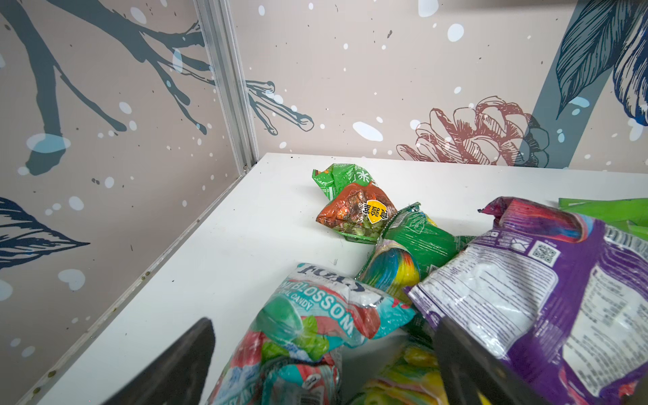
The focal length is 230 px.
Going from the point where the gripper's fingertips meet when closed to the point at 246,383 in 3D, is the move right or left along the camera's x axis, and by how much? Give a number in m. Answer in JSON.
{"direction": "left", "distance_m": 0.042}

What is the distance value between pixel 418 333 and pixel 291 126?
0.422 metres

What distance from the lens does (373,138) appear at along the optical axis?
0.471m

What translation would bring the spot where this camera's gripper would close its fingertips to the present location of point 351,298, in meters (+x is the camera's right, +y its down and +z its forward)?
(0.019, 0.013, 0.058)

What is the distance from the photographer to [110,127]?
10.63 inches

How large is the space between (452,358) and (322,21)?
1.498 feet

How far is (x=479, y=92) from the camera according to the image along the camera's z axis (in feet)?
1.299

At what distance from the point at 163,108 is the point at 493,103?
0.540 meters

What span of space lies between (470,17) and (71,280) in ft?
2.017

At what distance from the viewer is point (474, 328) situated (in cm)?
13.9

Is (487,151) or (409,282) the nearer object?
(409,282)

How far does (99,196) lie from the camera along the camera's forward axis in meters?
0.264

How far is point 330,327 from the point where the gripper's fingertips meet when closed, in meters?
0.050

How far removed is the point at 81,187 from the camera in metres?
0.249

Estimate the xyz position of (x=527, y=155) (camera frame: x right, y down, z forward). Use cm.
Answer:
(38.5, -7.5, 42.6)

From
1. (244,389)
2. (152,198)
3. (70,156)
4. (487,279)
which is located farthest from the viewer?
(152,198)

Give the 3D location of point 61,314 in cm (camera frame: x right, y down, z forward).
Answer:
(-27.5, 11.5, 23.9)

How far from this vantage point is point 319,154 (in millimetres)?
513

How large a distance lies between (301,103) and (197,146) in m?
0.212

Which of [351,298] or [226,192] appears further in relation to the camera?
[226,192]

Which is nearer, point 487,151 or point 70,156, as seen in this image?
point 70,156

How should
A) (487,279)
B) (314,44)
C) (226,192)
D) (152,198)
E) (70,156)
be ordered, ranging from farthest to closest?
(226,192), (314,44), (152,198), (70,156), (487,279)

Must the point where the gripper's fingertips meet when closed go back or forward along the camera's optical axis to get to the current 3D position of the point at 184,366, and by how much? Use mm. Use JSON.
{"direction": "back", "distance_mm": 19}

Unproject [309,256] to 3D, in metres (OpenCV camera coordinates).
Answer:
(-0.015, 0.065, 0.273)

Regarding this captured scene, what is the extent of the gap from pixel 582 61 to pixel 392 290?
462 millimetres

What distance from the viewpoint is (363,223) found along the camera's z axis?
25.3cm

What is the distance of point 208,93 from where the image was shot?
1.369 feet
